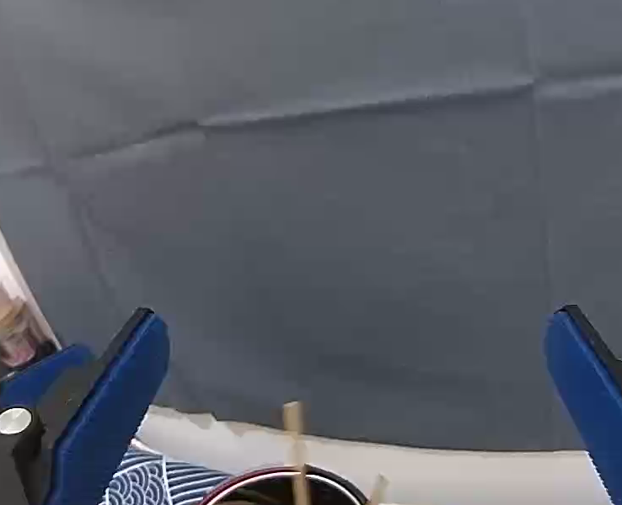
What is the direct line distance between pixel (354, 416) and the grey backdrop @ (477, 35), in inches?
I'd say 12.9 inches.
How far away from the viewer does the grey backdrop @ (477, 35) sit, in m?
About 0.235 meters.
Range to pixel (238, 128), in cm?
Maybe 32.3 centimeters.
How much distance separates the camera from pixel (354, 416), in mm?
Somewhere near 437 millimeters.
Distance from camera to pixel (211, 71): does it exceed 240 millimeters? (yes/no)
yes
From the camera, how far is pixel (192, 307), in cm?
It's roughly 44.3 centimeters from the lens.
